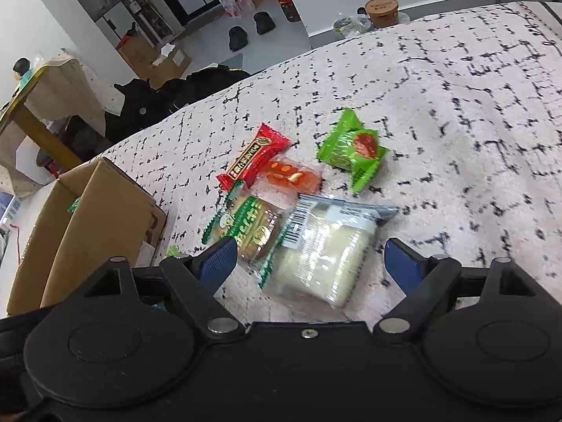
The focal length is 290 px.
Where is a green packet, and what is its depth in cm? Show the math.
Pixel: (352, 148)
Edge pixels: (337, 166), (370, 129)
Apparent size = √((370 - 337)² + (166 - 129)²) = 50 px
Physical size ≈ 3.6 cm
Distance = focal length × physical size / apparent size = 290 × 3.6 / 50 = 20.9 cm
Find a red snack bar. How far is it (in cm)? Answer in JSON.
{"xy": [267, 143], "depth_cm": 26.2}
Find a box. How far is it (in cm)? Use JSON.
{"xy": [115, 215], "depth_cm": 22.3}
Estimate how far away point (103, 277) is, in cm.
7.1
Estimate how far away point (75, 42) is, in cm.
112.5
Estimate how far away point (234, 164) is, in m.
0.260
